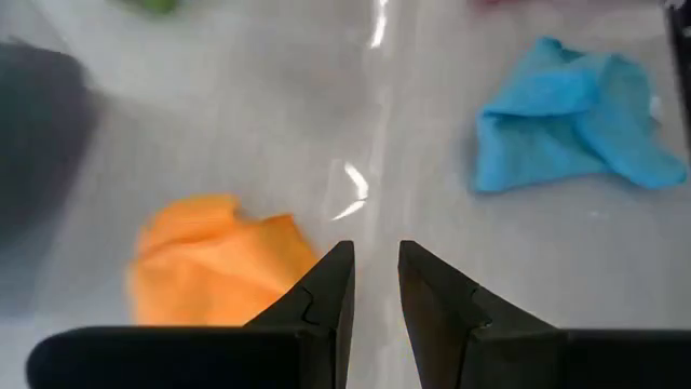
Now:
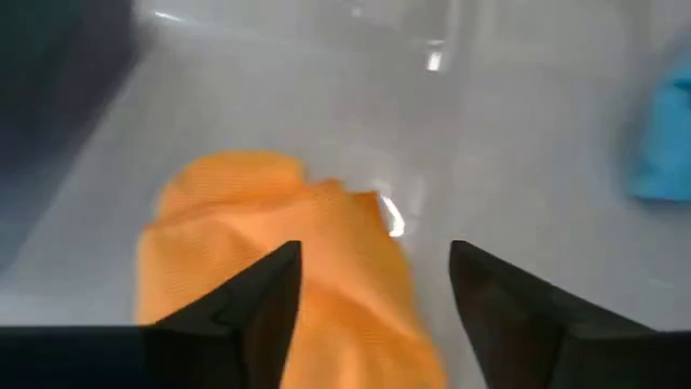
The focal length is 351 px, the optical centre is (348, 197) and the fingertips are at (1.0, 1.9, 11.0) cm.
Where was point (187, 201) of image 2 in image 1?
[157, 240]
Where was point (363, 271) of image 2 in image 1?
[289, 278]
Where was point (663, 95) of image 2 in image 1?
[480, 122]
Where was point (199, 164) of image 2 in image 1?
[162, 209]
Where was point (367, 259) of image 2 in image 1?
[293, 271]
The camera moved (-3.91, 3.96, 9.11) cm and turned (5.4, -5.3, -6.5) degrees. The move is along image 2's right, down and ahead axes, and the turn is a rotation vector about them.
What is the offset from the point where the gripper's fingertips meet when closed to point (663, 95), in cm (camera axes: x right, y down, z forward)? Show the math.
Same point in image 1: (480, 122)
Lens distortion: small
Corrected for the turn = (480, 122) rotated by (-5.4, 5.3, 6.5) degrees = (522, 171)
Shift in x = 522 − 663 = -141 px
Pixels from centre = 522 − 348 = 174 px
Depth = (focal length × move right − pixels from centre × move ahead) / shift = (351 × (-3.91) − 174 × 9.11) / (-141) = (-1372.41 − 1585.14) / (-141) = -2957.55 / (-141) = 21.0 cm
Right of the camera ≈ 19.2 cm
Down from the camera ≈ -6.2 cm
Offset = (right, down, depth) − fingertips = (19.2, -6.2, 21.0) − (1.0, 1.9, 11.0) = (18.2, -8.1, 10.0) cm
Would the fingertips close on that exact spot? no
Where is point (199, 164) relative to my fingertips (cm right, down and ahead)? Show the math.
Same point in image 1: (162, 209)
Lens distortion: small
Corrected for the turn = (162, 209) rotated by (-5.4, 5.3, 6.5) degrees = (199, 222)
Shift in y = 222 − 164 = 58 px
Pixels from centre = 222 − 197 = 25 px
Depth = (focal length × move down − pixels from centre × move ahead) / shift = (351 × 3.96 − 25 × 9.11) / 58 = (1389.96 − 227.75) / 58 = 1162.21 / 58 = 20.0 cm
Right of the camera = (x − centre x) × depth / focal length = (199 − 348) × 20.0 / 351 = -8.5 cm
Down from the camera = (y − centre y) × depth / focal length = (164 − 197) × 20.0 / 351 = -1.9 cm
Offset = (right, down, depth) − fingertips = (-8.5, -1.9, 20.0) − (1.0, 1.9, 11.0) = (-9.5, -3.8, 9.0) cm
Would the fingertips close on that exact spot? no
